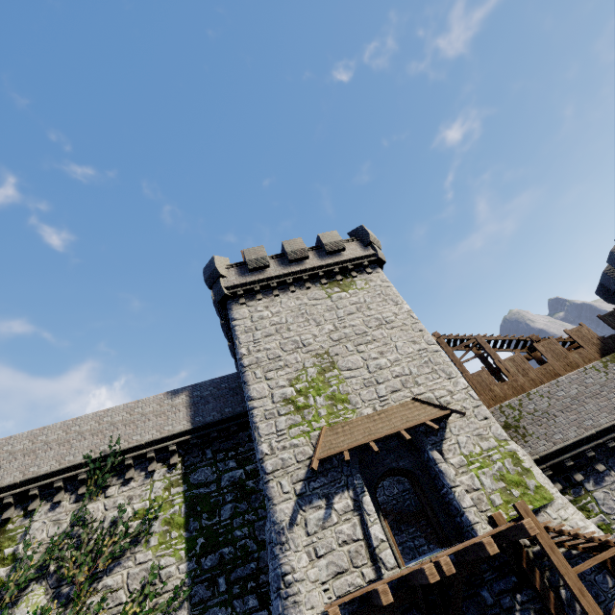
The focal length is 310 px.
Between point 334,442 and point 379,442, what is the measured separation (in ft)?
7.92

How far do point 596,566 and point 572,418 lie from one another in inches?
251

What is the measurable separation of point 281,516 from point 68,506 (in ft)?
33.6

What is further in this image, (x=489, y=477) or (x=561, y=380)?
(x=561, y=380)

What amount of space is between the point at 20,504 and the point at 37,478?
120 cm

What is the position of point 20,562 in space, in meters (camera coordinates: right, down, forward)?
(-11.53, 10.25, 12.36)

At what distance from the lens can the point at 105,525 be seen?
13.1 m

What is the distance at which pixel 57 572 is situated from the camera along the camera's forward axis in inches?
466

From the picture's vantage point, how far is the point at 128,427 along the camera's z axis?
15531mm

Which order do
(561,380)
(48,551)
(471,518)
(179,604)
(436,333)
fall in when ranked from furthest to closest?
1. (436,333)
2. (561,380)
3. (48,551)
4. (179,604)
5. (471,518)

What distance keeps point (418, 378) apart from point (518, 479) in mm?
4982

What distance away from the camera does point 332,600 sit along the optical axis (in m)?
9.23

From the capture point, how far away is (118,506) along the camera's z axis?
43.6 feet

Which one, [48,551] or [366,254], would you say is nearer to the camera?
[48,551]

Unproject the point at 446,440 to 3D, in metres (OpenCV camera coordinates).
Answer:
(5.55, 5.32, 12.30)

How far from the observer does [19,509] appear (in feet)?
44.7

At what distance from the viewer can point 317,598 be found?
9.17m

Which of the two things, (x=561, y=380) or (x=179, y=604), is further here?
(x=561, y=380)

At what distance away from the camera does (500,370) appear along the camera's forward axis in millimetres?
17609

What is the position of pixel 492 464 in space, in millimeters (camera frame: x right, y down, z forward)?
(7012, 5956, 11656)

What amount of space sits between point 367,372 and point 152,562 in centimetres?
1170

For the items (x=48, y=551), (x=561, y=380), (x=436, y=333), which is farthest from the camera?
(x=436, y=333)

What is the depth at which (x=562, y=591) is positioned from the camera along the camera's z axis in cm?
914
